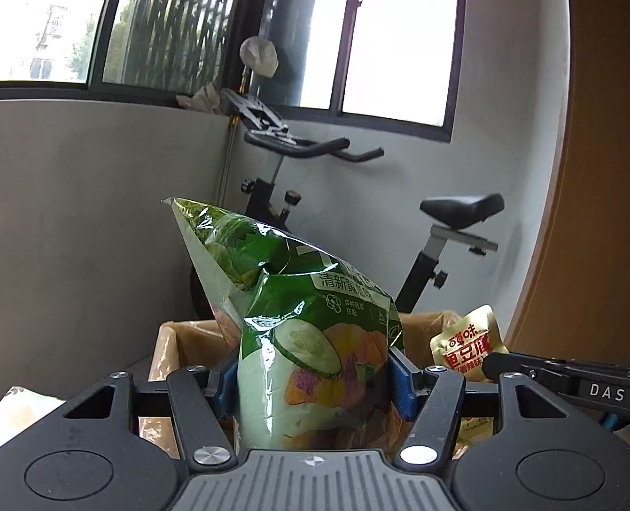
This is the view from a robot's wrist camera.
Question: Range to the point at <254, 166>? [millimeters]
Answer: ~1525 mm

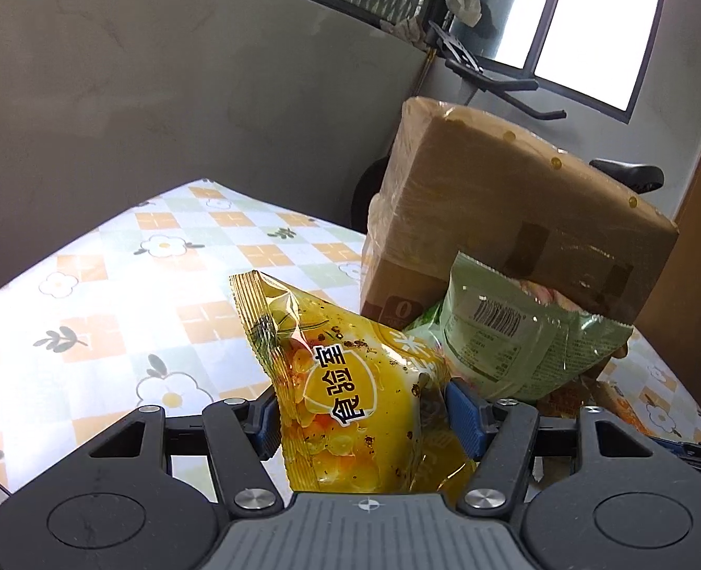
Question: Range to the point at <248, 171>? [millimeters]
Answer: ~1315 mm

